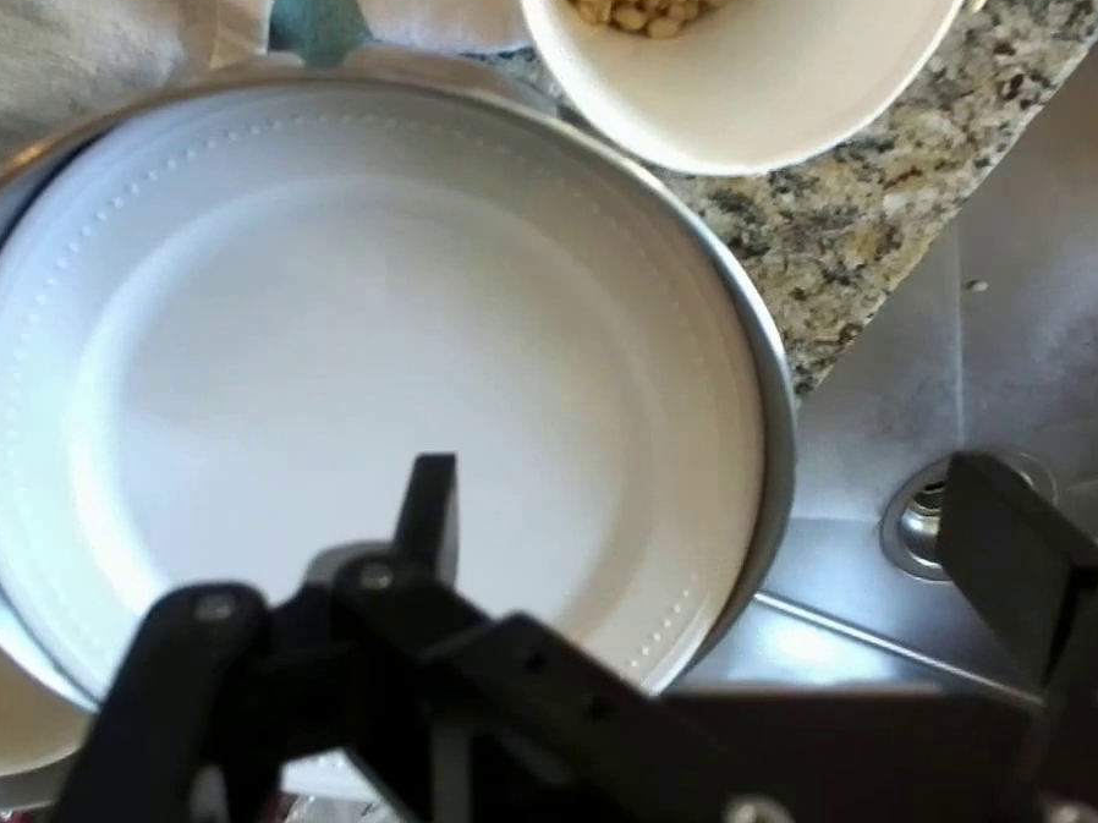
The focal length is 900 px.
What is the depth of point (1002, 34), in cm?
27.5
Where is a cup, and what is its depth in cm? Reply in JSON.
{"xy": [779, 78], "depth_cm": 20.4}
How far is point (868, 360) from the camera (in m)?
0.53
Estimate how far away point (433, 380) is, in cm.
20.7
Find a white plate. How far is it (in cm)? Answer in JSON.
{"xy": [351, 346], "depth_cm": 20.3}
